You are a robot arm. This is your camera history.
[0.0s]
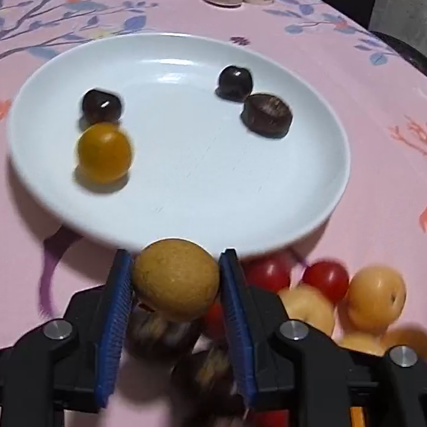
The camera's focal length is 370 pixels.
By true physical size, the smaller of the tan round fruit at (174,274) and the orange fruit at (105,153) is the tan round fruit.
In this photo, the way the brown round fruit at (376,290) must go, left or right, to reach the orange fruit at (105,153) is left.
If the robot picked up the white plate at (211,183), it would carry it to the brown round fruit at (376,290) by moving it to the right in the frame.
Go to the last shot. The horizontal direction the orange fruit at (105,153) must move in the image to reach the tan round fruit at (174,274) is right.
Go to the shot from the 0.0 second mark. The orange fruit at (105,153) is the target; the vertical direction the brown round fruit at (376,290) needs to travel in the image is up.
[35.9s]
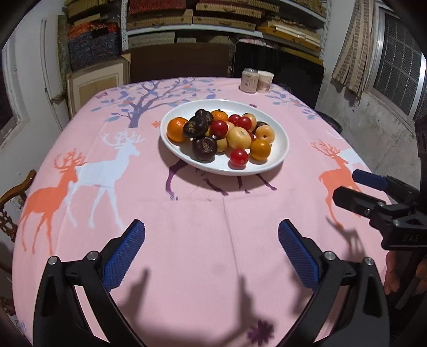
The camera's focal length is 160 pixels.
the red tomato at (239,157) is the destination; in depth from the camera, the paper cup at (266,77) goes closer
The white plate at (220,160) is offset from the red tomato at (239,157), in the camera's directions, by 29 mm left, 3 mm down and 25 mm forward.
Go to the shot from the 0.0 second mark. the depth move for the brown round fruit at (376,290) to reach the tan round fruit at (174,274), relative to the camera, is closer
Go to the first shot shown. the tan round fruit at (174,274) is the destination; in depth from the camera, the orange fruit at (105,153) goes closer
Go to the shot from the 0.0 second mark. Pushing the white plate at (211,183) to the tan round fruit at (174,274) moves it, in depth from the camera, closer
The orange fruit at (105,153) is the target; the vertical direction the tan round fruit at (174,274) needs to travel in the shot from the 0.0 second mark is up.
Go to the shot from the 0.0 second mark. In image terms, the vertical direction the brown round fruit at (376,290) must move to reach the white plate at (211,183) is up.
